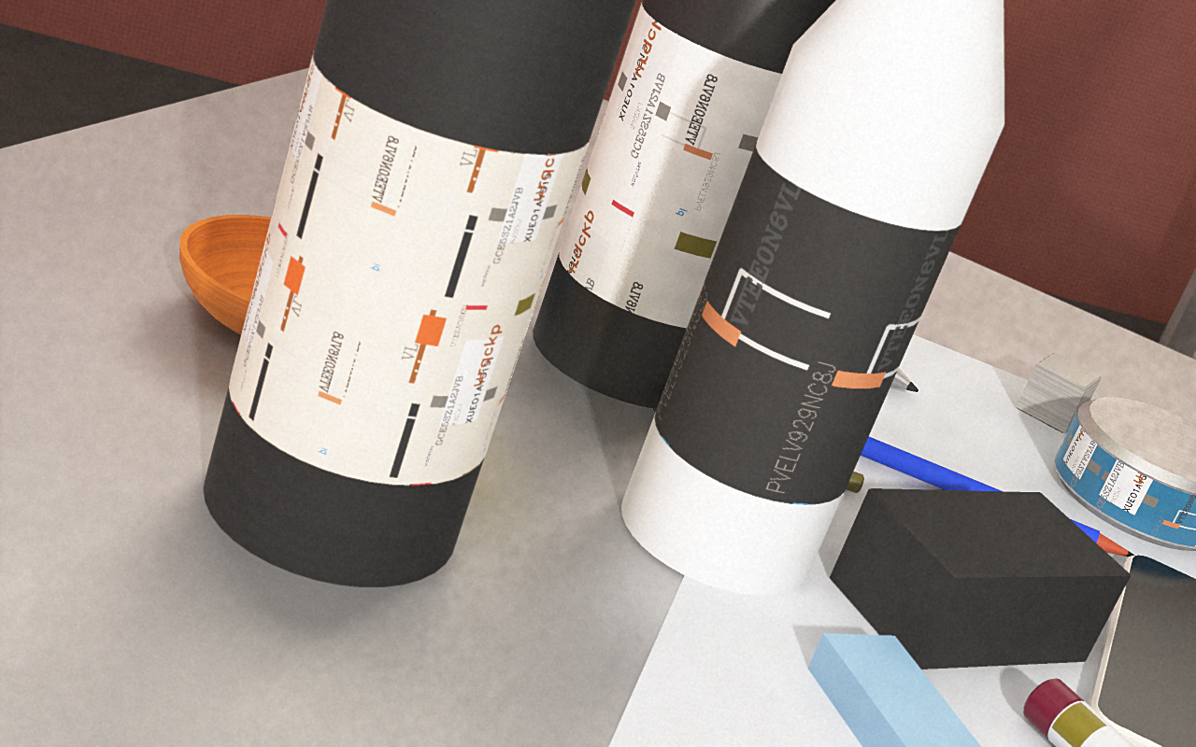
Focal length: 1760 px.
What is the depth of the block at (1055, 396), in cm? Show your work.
Actual span ~ 3.4 cm
Edge pixels: (1042, 421), (1073, 363)
Span in the image = sqrt((1073 - 1042)**2 + (421 - 363)**2) = 66 px
Depth = focal length * actual span / span in the image = 1760 * 3.4 / 66 = 90.7 cm
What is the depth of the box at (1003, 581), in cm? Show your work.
Actual span ~ 11.0 cm
Edge pixels: (830, 577), (1126, 584)
Span in the image = sqrt((1126 - 830)**2 + (584 - 577)**2) = 296 px
Depth = focal length * actual span / span in the image = 1760 * 11.0 / 296 = 65.4 cm
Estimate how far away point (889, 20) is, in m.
0.563
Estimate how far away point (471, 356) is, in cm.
54.0
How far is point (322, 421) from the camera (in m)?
0.541
